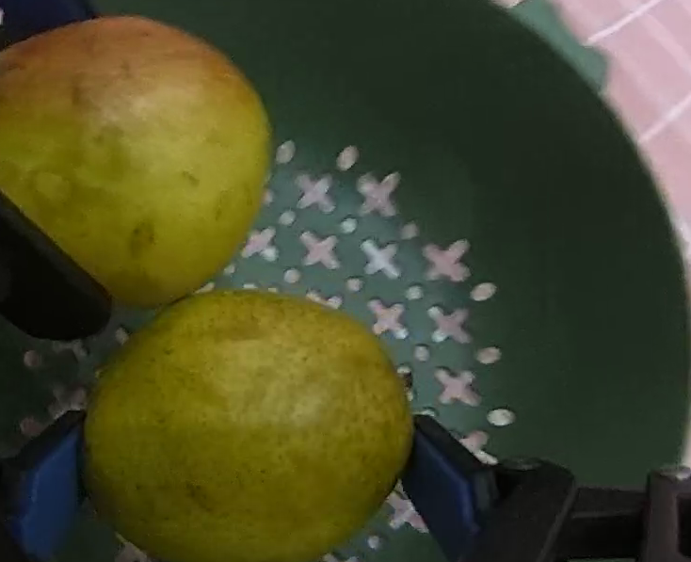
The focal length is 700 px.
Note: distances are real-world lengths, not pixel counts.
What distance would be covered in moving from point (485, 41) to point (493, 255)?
70 millimetres

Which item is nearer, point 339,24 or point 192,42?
point 192,42

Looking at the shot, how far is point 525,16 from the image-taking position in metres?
0.180

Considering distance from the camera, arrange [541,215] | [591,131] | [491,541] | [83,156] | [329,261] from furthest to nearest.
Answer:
[329,261], [541,215], [591,131], [83,156], [491,541]

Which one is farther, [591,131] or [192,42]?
[591,131]

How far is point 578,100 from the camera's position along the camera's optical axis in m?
0.183

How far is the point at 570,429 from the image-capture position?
7.31 inches

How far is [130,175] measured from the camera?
122 millimetres

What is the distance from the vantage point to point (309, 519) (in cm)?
12.7

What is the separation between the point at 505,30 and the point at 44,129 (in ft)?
0.417

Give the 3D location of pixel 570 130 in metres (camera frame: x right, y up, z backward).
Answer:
(0.064, 0.041, -0.189)

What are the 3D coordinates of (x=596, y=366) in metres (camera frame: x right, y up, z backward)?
(0.070, -0.023, -0.186)

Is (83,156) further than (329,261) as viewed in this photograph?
No

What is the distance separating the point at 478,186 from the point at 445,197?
0.014m

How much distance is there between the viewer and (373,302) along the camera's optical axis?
229mm

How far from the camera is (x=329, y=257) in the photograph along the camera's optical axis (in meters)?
0.230

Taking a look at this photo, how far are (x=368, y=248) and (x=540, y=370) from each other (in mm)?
69

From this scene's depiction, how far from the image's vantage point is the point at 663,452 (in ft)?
0.495

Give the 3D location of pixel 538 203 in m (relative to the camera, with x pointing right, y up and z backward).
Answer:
(0.058, 0.023, -0.208)

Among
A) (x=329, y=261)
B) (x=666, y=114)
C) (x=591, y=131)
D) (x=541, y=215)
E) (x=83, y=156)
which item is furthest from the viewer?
(x=666, y=114)

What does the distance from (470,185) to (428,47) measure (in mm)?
49

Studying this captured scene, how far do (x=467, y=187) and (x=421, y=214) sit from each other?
0.020 m

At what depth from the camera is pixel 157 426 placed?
119 millimetres
